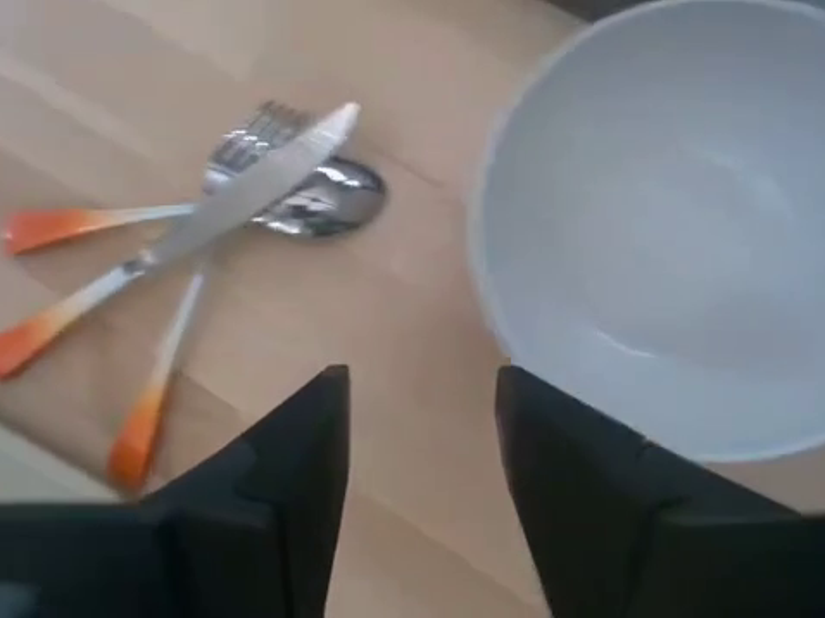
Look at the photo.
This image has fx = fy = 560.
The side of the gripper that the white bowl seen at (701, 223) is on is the right.
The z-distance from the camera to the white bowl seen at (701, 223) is 9.5in.
